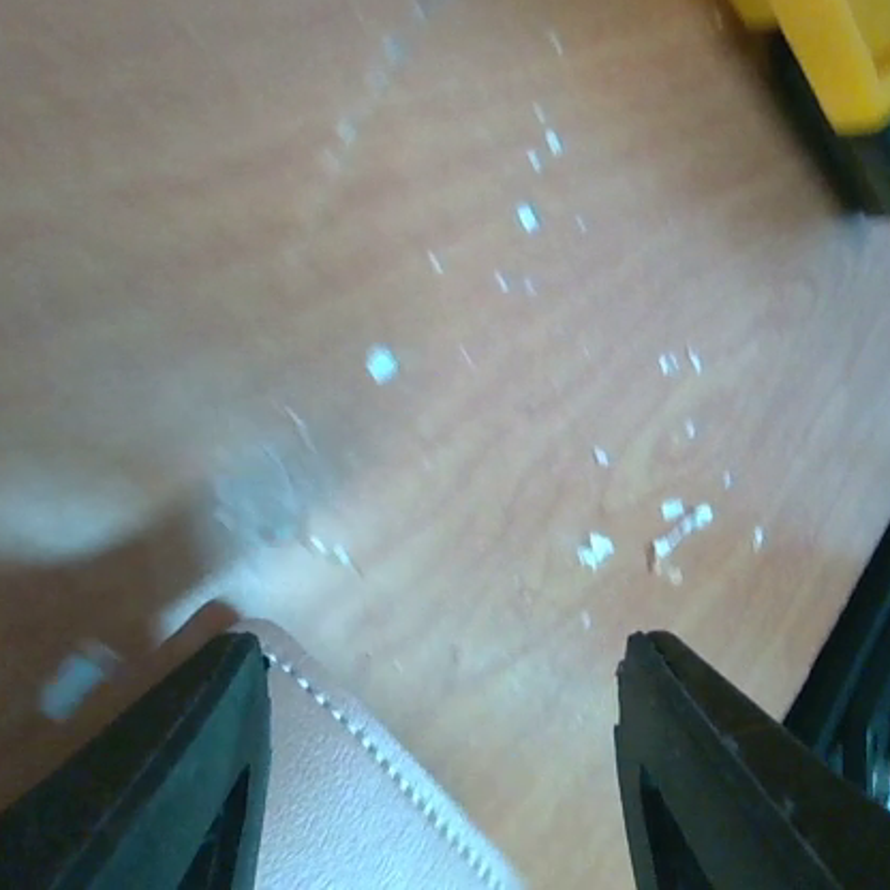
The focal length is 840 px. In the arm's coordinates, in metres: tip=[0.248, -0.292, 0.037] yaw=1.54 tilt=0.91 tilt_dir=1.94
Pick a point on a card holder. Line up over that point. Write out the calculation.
Card holder: pixel (339, 805)
Going straight down, the gripper lands at: (299, 628)
Gap right in the image ≈ 0.000 m
Gap up in the image ≈ -0.022 m
Image right, in the arm's axes = (cos(yaw), sin(yaw)) = (cos(1.54), sin(1.54)) = (0.031, 1.000)
Image up, in the arm's axes = (-sin(yaw), cos(yaw)) = (-1.000, 0.031)
Move = gap right × image right + gap up × image up = 0.000 × (0.031, 1.000) + (-0.022) × (-1.000, 0.031) = (0.022, -0.001) m
Goal = tip + move = (0.248, -0.292) + (0.022, -0.001) = (0.270, -0.293) m
Length of the move = √(0.022² + (-0.001)²) = 0.022 m
Already lined up (within 0.02 m)? 0.022 ≥ 0.02, so no
